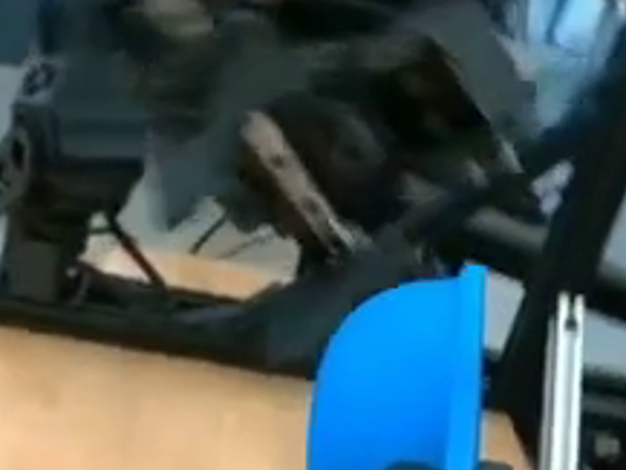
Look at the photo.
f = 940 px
Question: Is it the point at (30,90) or the point at (347,209) that's closer to the camera?
Answer: The point at (347,209)

Question: How far would I have to move to get from the point at (50,338) to the point at (563,330) in a straight line? Round it.
Answer: Approximately 14 inches

Question: distance the point at (30,90) and the point at (604,82)
Round it.
Answer: Approximately 14 inches

Question: What's the z-distance of the point at (563,330) from the camera? Round it.
Answer: Approximately 26 inches

Question: Give me the depth of the point at (604,82). Round it.
Answer: Approximately 24 inches

Question: How much distance lies between the point at (67,315) and the point at (338,200), point to point? Round it.
Answer: Approximately 13 inches

